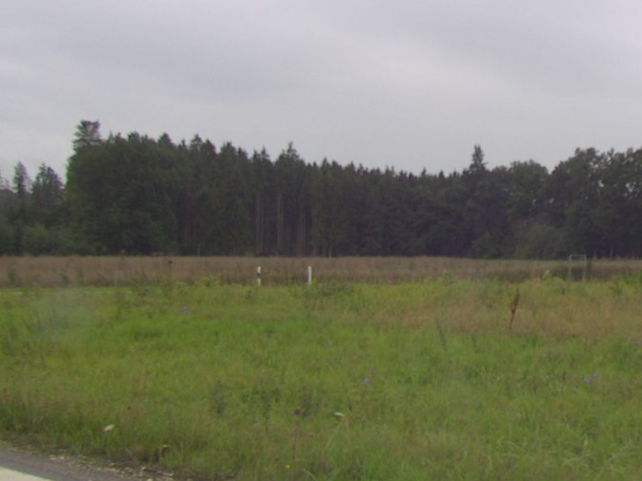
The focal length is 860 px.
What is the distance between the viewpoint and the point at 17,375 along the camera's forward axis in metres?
11.3

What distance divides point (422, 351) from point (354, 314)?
15.4 feet

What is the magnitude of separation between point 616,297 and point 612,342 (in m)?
8.75

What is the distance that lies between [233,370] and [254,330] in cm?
287

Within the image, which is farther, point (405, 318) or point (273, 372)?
point (405, 318)

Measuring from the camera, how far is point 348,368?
1024 centimetres

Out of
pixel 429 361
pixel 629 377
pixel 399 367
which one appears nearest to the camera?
pixel 629 377

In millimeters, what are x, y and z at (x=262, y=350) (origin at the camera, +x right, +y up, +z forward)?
(-762, -1472, 12028)

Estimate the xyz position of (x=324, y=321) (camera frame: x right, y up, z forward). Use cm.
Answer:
(10, -132, 1456)

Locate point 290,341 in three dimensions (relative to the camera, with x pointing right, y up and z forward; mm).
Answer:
(-393, -1405, 12440)

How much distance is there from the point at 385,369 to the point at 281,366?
163 cm

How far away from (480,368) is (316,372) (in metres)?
1.94

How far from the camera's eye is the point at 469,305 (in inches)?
631

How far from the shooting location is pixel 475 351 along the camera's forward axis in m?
10.8

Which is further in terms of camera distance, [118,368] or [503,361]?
[118,368]

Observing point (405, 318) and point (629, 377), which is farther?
point (405, 318)

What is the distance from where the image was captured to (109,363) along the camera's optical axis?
11.2m

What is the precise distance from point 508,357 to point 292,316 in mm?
5491

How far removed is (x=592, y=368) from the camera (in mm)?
9005

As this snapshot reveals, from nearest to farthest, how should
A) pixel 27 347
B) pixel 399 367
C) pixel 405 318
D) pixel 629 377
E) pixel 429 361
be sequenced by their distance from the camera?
pixel 629 377 → pixel 399 367 → pixel 429 361 → pixel 27 347 → pixel 405 318

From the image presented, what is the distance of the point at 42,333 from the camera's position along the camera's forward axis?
14371mm

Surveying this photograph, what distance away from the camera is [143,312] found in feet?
55.7

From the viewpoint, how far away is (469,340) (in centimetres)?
1173
